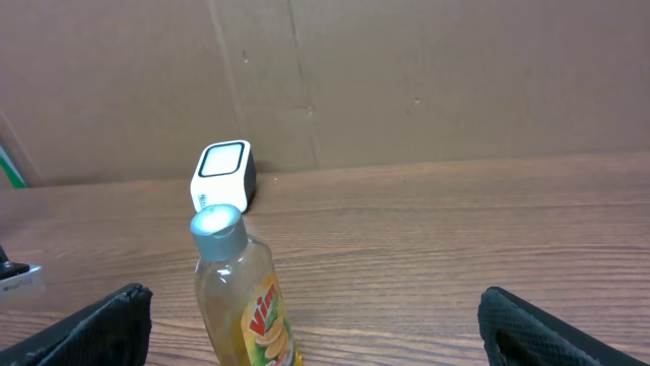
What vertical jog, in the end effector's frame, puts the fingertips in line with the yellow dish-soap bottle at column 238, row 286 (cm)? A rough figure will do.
8 centimeters down
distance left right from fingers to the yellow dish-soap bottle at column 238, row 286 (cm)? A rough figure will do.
5 centimeters left
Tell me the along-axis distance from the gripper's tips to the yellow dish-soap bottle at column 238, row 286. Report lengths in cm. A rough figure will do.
9 centimeters
